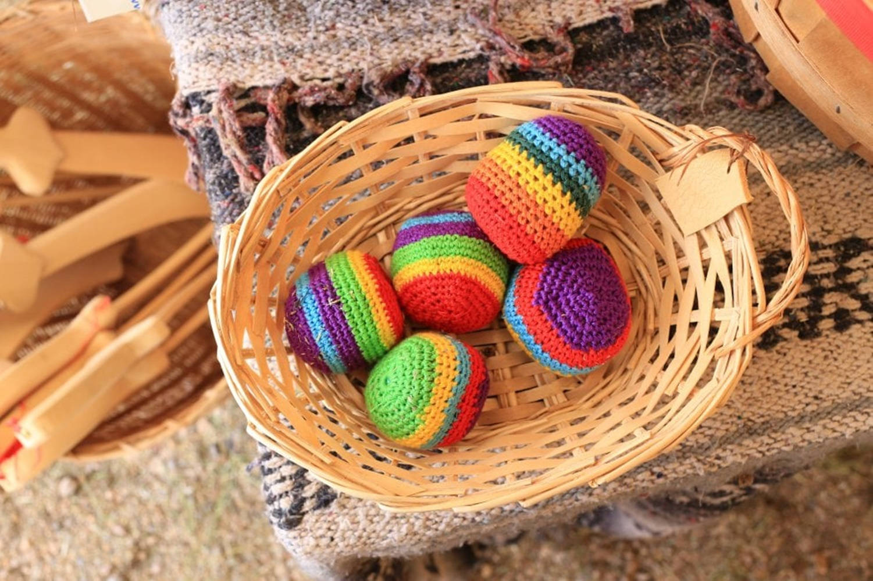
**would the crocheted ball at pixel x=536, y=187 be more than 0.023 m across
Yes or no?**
yes

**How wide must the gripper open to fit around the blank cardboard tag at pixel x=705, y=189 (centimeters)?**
3.9 cm

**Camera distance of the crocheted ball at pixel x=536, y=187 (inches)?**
19.8 in

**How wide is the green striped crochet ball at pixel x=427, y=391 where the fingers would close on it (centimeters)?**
5.8 cm

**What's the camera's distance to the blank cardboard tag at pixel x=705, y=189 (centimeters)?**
50.1 cm

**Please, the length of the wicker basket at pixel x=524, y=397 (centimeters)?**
27.8 cm

